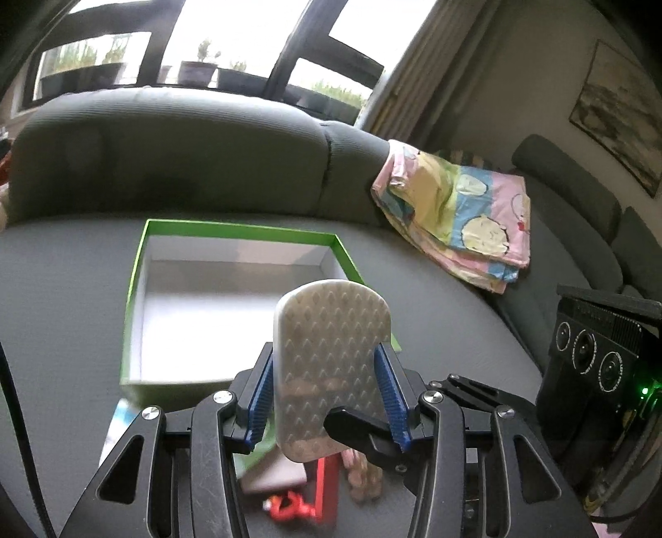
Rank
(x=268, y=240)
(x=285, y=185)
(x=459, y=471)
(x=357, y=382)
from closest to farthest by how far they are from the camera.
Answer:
(x=459, y=471)
(x=357, y=382)
(x=268, y=240)
(x=285, y=185)

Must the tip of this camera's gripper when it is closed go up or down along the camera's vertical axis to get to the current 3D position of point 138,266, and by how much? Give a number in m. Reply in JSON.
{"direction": "up", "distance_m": 0.052}

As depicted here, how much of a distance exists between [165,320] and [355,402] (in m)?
0.244

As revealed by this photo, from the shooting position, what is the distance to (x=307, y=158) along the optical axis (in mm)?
520

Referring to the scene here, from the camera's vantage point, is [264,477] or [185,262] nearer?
[264,477]

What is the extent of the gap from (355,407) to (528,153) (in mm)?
1195

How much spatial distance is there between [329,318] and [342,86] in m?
1.375

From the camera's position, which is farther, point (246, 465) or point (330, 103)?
point (330, 103)

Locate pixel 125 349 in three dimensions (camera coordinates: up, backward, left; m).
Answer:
(-0.054, -0.154, 0.166)

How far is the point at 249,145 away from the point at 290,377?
0.485m

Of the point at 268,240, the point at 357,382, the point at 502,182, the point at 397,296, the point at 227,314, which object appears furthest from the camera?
the point at 502,182

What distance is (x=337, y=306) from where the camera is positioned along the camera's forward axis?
0.370ft

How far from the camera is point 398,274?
540 millimetres

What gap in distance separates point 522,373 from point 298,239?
2.130 ft

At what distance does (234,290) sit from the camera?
1.064ft

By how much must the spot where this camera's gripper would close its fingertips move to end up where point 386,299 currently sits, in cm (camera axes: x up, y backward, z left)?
(0.5, -32.0, -10.4)

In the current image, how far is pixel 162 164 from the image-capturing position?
1.192ft

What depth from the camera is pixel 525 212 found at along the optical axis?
63.7 cm

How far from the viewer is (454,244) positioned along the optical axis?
0.717m

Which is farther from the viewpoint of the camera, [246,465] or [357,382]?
[246,465]

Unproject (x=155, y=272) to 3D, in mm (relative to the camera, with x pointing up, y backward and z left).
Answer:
(14, -283, 230)

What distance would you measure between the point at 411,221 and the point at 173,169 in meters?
0.592

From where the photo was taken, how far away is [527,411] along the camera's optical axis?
0.113 m

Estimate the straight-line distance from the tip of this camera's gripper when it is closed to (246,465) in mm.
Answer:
129

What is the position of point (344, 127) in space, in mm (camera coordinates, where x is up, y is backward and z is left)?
(416, -592, -42)

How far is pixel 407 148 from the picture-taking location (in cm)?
70.0

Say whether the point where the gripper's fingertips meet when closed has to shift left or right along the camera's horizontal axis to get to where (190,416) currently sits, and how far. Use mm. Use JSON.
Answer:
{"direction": "left", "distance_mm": 47}
